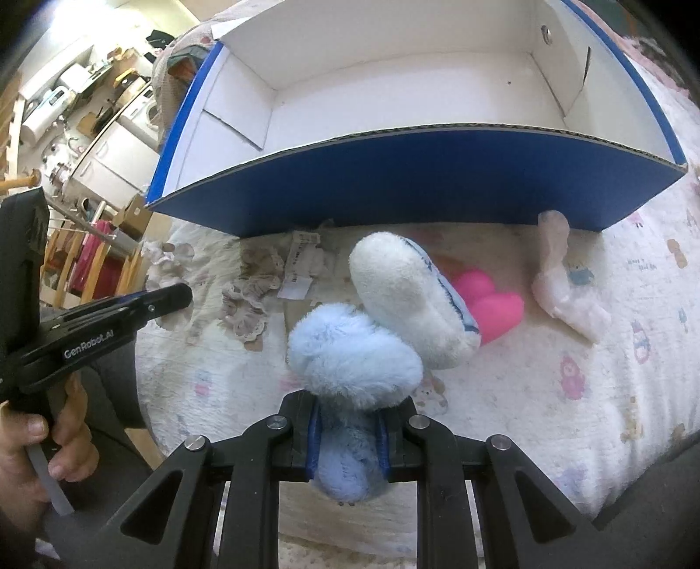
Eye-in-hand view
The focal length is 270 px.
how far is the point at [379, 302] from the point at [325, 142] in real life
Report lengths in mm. 65 millimetres
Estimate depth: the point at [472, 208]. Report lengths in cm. 14.5 centimetres
